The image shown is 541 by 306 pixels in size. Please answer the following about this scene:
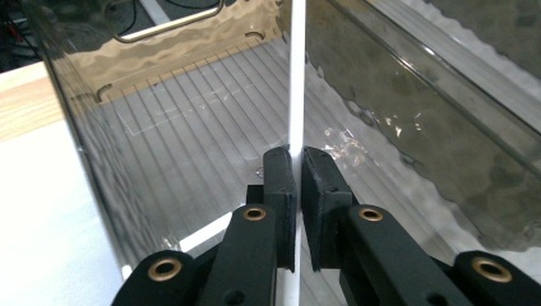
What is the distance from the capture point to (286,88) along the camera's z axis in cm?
22.4

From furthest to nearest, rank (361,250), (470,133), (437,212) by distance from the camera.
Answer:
(437,212) > (470,133) > (361,250)

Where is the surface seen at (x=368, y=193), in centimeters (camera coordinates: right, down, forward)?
(6.5, 2.7, 18.5)

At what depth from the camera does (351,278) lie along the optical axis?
71 millimetres

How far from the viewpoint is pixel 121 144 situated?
0.192 meters

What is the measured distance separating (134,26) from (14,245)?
156mm

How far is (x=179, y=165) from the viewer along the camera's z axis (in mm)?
187

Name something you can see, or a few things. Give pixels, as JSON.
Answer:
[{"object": "chopstick", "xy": [296, 77]}]

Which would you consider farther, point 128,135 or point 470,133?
point 128,135

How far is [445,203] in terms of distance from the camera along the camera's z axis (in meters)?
0.188

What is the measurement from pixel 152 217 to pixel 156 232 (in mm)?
10

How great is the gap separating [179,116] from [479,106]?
183 mm

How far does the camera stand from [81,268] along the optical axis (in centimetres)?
15.5

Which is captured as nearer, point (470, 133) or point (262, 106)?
point (470, 133)

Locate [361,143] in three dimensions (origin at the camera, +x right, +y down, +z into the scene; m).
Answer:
(0.067, -0.007, 0.203)

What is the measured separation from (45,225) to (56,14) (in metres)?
0.125

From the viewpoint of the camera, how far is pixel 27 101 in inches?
8.31

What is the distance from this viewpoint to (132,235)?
0.096 metres
